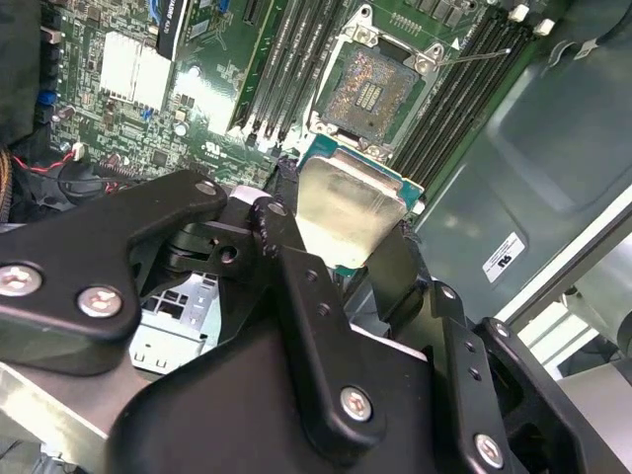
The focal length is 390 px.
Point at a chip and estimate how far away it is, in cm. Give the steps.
Pixel: (376, 83)
Opposite edges: (351, 132), (387, 58)
Apparent span = sqrt((387 - 351)^2 + (132 - 58)^2) = 82 px
Real span ≈ 5.7 cm
Distance from the camera = focal length * real span / apparent span = 390 * 5.7 / 82 = 27.1 cm
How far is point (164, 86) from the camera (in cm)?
27.8
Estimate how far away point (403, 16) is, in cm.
25.6
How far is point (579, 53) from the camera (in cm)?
23.0
